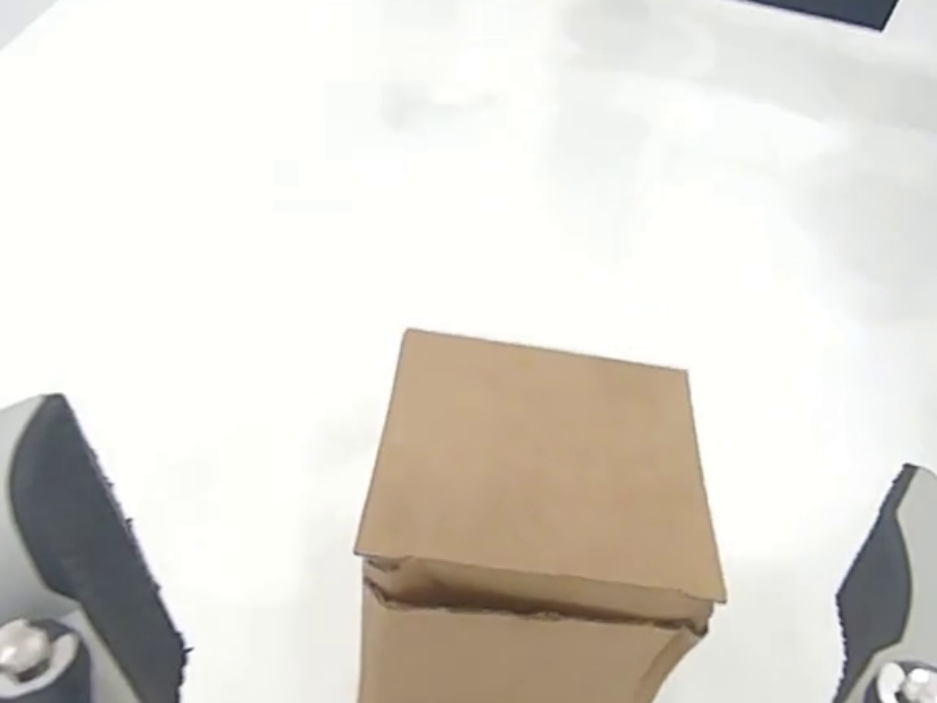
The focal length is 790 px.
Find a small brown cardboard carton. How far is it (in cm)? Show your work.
Position in the image: (533, 538)
Edges: (361, 519), (721, 571)
Size in the image = √((721 - 361)² + (571 - 519)²) = 364 px
Physical size ≈ 7.9 cm
Depth = focal length × physical size / size in the image = 790 × 7.9 / 364 = 17.1 cm
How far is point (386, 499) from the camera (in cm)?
17.0
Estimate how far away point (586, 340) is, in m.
0.341
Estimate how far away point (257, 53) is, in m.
0.451
